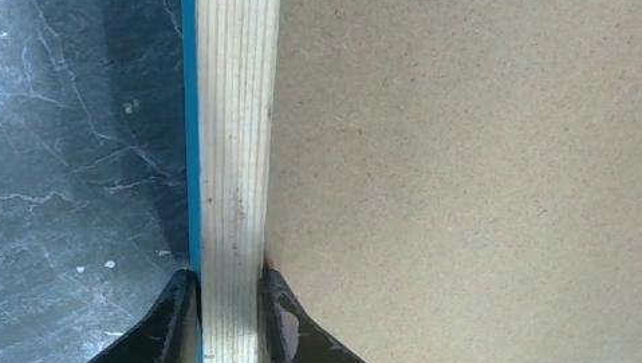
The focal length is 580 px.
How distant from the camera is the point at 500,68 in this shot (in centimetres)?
13.8

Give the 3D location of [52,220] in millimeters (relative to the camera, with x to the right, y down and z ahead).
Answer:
(-63, 9, 129)

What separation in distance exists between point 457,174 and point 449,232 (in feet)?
0.062

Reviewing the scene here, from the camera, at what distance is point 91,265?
0.140m

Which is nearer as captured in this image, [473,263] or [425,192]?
[425,192]

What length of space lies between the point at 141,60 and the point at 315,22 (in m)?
0.036

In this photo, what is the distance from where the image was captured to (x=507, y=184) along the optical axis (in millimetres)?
158

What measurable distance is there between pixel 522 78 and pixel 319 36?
51 mm

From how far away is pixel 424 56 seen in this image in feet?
0.425

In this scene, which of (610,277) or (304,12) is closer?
(304,12)

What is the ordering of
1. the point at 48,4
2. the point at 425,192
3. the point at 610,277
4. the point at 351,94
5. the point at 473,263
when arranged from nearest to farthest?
the point at 48,4 → the point at 351,94 → the point at 425,192 → the point at 473,263 → the point at 610,277

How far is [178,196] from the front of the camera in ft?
0.449

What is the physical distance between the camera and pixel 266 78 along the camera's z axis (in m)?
0.114

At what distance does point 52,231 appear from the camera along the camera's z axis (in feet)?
0.428

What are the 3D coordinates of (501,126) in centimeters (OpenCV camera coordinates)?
(4.2, -1.3, 14.7)

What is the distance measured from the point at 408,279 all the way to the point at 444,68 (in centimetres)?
6.3

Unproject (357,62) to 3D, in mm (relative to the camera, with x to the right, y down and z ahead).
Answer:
(7, -25, 126)

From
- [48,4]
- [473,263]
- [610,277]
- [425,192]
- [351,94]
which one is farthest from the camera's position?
[610,277]

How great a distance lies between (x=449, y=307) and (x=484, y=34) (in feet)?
0.280

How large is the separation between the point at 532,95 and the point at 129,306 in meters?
0.114

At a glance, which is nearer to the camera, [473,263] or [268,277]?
[268,277]

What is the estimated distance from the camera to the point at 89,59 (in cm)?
11.1

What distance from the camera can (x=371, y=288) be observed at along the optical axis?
167mm
